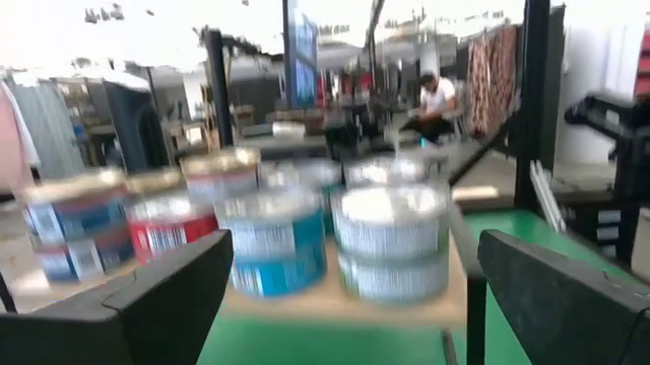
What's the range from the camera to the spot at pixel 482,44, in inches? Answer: 163.1 in
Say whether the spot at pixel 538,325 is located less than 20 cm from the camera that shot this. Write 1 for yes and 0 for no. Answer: 1
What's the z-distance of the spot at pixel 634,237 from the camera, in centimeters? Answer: 71.5 cm
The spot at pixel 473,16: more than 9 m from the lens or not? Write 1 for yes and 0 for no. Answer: 0
